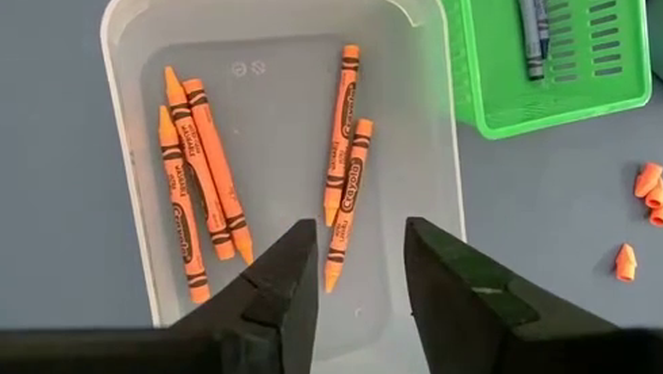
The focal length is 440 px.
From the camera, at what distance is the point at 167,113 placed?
7.65 inches

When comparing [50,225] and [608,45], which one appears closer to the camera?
[50,225]

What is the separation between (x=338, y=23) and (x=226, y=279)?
0.442 feet

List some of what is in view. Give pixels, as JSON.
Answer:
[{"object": "clear bin", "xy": [146, 25]}]

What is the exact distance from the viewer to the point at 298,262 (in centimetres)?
8.1

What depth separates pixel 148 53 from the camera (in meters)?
0.192

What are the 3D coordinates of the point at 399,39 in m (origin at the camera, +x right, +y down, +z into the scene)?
(0.031, -0.067, 0.200)

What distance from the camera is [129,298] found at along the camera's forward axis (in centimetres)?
20.0

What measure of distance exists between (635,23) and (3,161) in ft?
1.006

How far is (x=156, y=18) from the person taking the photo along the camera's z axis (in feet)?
0.533

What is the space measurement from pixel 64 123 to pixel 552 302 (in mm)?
195

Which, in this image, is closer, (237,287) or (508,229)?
(237,287)

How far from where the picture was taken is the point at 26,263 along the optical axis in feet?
0.603

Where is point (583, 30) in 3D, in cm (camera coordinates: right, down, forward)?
(14.2, -8.8, 24.7)

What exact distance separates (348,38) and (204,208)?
0.111 metres

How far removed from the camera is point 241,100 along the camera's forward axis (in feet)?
0.693

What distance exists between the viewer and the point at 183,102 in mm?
195

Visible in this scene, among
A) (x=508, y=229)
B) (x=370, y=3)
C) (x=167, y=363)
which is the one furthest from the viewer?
(x=508, y=229)
